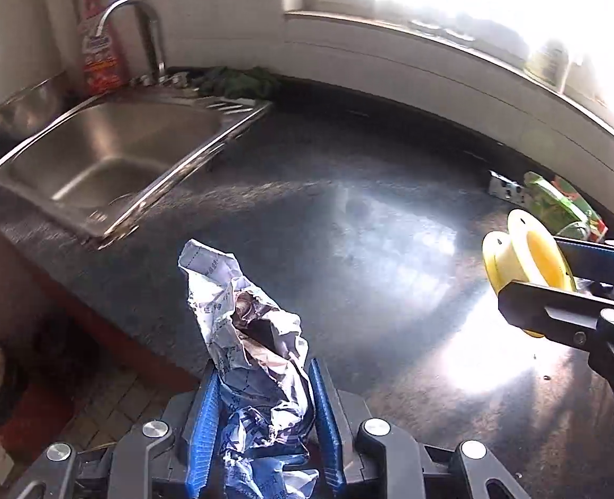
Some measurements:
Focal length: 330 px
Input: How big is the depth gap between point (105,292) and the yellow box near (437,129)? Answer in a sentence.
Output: This photo doesn't show any yellow box.
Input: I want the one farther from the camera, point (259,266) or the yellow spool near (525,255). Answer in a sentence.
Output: Point (259,266) is deeper.
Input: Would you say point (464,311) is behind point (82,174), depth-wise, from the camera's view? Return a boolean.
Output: false
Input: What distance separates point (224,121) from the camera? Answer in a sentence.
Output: Its depth is about 50.5 cm.
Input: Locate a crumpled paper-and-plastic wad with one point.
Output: (256,366)
